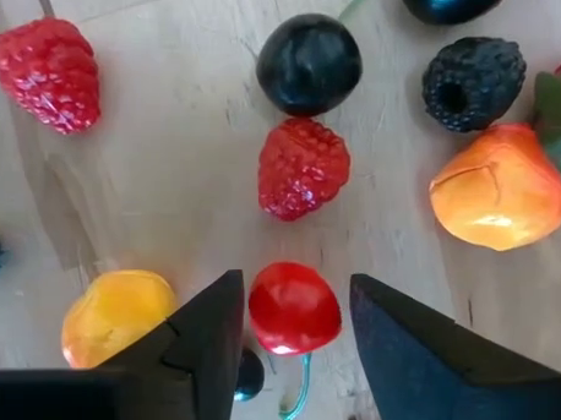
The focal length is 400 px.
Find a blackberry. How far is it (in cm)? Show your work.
Pixel: (474, 82)
Opposite edges: (474, 37), (474, 130)
Size in the image = 130 - 37 = 93 px
Real size ≈ 2.3 cm
Distance from the camera = focal length × real size / size in the image = 400 × 2.3 / 93 = 9.9 cm
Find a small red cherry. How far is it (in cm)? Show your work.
Pixel: (294, 306)
Opposite edges: (295, 262), (295, 354)
Size in the image = 354 - 262 = 92 px
Real size ≈ 2.3 cm
Distance from the camera = focal length × real size / size in the image = 400 × 2.3 / 92 = 10.0 cm
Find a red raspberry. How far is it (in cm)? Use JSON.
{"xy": [303, 169], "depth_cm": 9.6}
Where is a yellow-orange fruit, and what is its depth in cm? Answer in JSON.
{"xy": [118, 316], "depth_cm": 9.5}
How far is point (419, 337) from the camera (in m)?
0.069
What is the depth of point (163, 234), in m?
0.114
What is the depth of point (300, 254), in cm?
11.7
